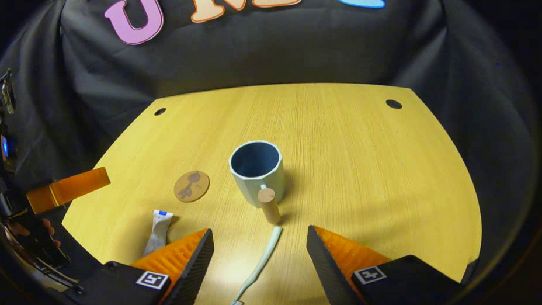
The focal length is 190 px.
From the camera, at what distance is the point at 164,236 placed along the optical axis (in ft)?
0.894

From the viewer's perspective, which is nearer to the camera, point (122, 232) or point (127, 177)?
point (122, 232)

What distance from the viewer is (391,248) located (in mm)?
213

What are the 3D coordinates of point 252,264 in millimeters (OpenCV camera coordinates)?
(-25, 196, 238)

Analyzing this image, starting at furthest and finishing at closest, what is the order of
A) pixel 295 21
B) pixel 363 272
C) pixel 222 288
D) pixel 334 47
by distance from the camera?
pixel 334 47 → pixel 295 21 → pixel 222 288 → pixel 363 272

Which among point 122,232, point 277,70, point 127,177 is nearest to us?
point 122,232

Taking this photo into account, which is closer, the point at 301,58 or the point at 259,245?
the point at 259,245

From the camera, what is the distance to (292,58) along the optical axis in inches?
21.99

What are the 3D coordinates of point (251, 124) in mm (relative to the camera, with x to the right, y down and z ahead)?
(-51, -84, 491)

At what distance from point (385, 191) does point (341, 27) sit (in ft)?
1.818

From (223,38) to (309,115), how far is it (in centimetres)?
41.2

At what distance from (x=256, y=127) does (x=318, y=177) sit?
8.95 inches

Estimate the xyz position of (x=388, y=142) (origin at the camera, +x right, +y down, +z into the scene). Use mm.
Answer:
(274, -26, 373)

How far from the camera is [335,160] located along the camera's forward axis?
14.26 inches

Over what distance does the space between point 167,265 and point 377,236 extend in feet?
0.947

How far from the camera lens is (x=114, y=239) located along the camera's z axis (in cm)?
26.2

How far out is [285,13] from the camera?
0.431 m

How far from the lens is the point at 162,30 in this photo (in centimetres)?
44.7

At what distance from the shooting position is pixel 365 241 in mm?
234

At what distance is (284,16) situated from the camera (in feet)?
1.440

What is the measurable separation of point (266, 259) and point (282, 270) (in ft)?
0.106

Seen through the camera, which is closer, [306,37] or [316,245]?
[316,245]

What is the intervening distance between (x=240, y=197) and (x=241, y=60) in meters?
0.521
